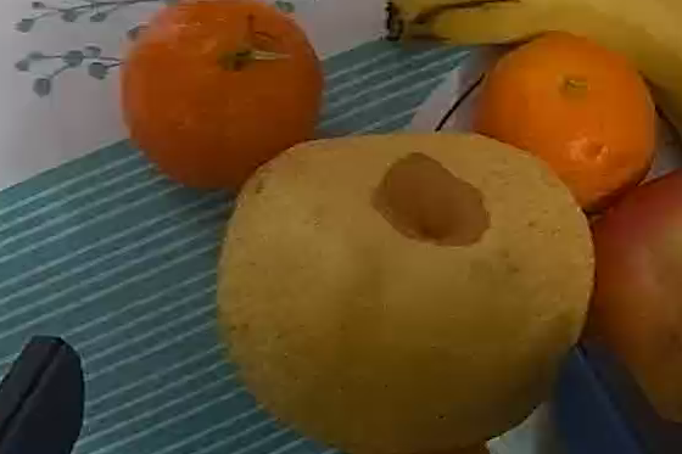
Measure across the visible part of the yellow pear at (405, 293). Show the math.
Real span ≈ 6.7 cm
Edges: (218, 293), (590, 293)
Apparent span = 590 − 218 = 372 px
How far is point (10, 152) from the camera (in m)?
0.175
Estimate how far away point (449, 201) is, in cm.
12.7
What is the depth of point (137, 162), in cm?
18.0
